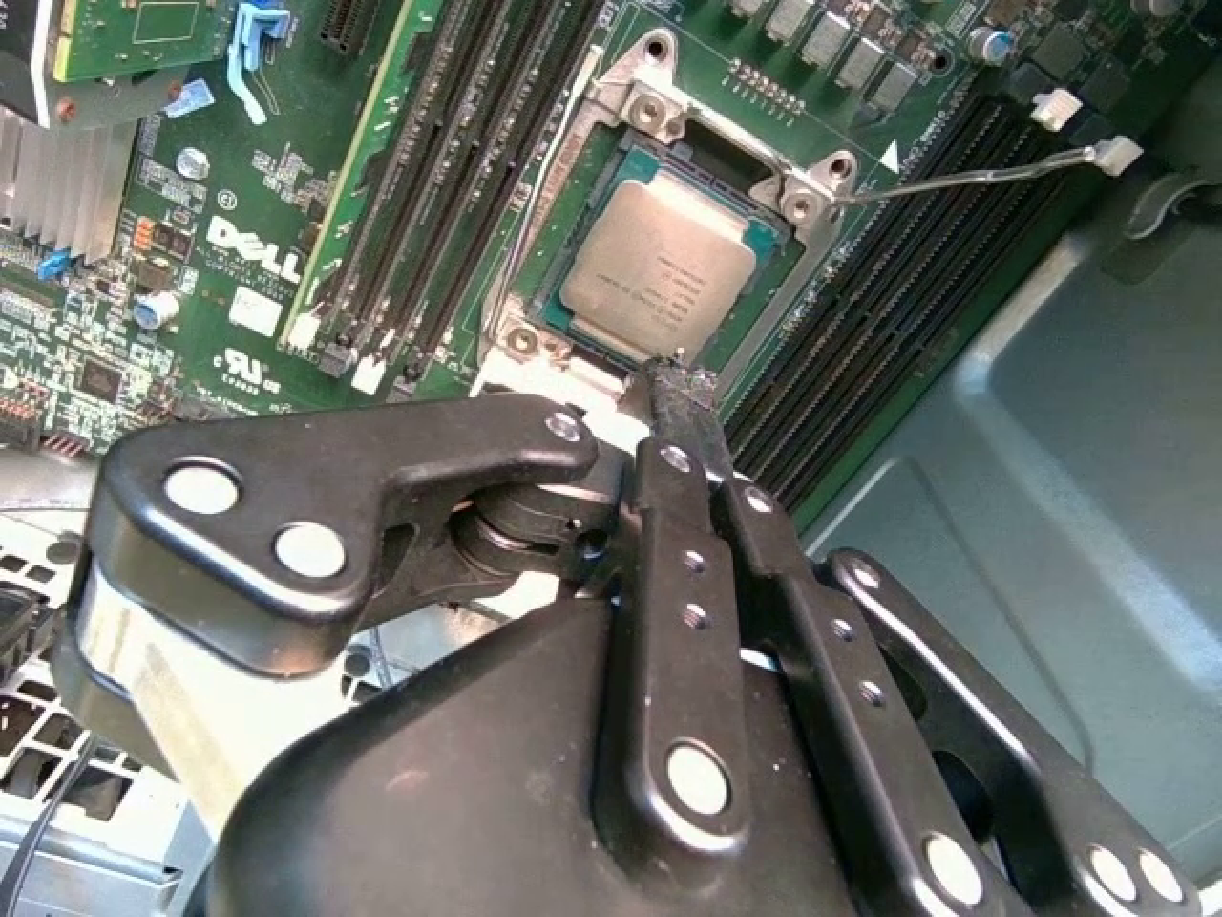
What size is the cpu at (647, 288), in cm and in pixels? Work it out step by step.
True size ≈ 4.7 cm
Edge pixels: (613, 344), (705, 197)
Size in the image = sqrt((705 - 613)^2 + (344 - 197)^2) = 173 px
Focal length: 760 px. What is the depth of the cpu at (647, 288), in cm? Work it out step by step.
Depth = focal length * true size / size in the image = 760 * 4.7 / 173 = 20.6 cm
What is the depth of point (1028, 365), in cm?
20.5
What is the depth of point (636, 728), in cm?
6.5
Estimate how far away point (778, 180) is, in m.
0.196
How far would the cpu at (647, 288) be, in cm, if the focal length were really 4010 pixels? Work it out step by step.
Depth = focal length * true size / size in the image = 4010 * 4.7 / 173 = 108.9 cm
